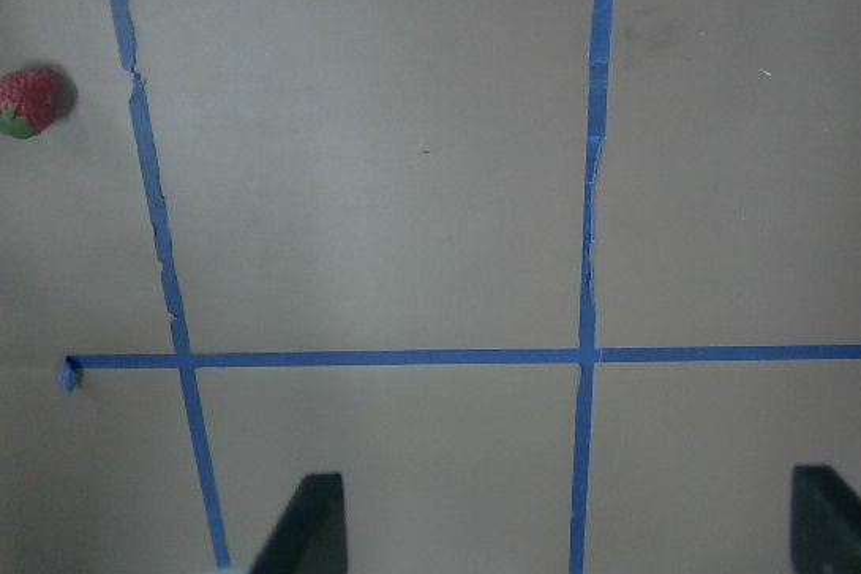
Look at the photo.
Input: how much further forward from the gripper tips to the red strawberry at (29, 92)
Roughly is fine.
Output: 0.21 m
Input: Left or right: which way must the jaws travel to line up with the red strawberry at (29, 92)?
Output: left
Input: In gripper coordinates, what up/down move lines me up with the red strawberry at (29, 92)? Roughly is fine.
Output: 0.10 m up
